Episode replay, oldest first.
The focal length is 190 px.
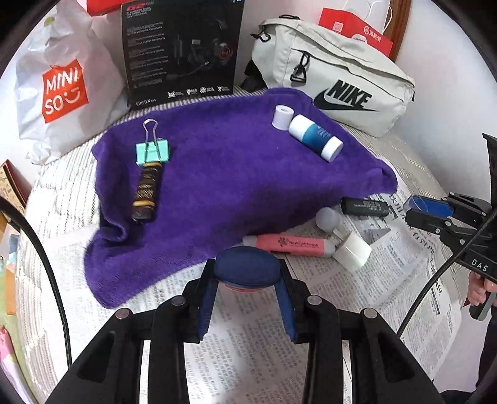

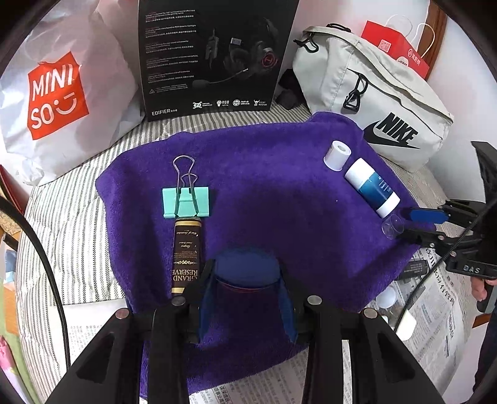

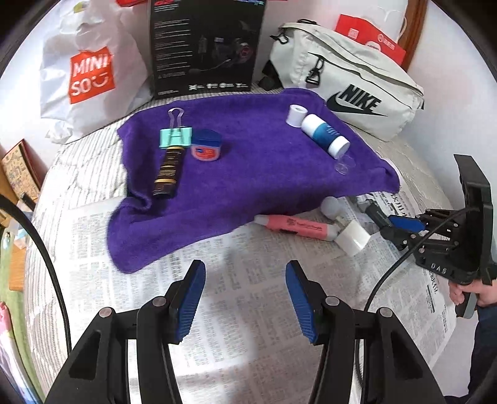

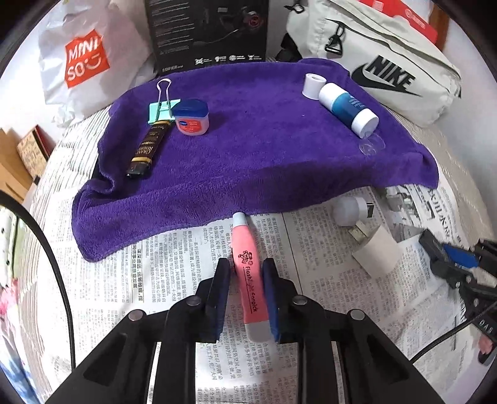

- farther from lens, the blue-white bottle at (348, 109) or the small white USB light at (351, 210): the blue-white bottle
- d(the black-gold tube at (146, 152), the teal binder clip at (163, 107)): 2.8 in
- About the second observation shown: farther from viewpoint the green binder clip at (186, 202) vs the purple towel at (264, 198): the purple towel
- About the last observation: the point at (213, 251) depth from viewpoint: 5.2 in
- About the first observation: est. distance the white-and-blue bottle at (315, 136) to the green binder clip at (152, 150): 8.3 in
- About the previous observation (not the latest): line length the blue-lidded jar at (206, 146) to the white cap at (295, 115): 6.6 in
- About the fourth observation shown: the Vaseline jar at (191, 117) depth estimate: 6.1 in
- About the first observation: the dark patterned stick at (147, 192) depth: 6.8 in
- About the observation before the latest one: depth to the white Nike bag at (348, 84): 10.6 in
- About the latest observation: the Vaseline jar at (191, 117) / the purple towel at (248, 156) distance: 2.6 in
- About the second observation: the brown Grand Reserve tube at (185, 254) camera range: 5.5 in
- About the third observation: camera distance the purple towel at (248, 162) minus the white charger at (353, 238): 2.5 in
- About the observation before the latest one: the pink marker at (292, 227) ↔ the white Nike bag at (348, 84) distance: 12.8 in
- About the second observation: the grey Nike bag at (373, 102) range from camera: 8.4 in
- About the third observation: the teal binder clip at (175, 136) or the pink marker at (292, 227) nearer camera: the pink marker
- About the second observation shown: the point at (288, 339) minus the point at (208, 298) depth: 1.4 in
